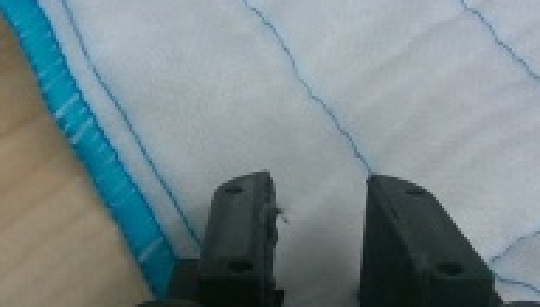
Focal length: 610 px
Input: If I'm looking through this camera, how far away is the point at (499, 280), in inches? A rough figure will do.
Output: 4 inches.
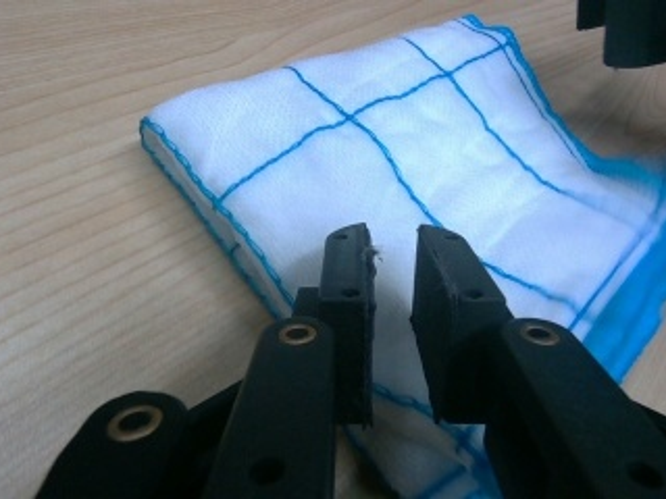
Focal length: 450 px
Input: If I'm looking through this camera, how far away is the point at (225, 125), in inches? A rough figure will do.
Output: 4 inches.
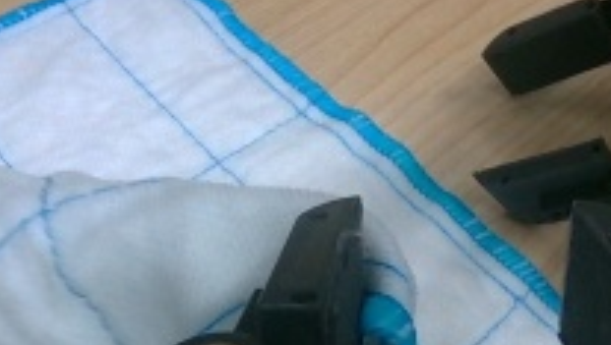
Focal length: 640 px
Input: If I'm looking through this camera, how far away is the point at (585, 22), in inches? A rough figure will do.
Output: 7 inches.
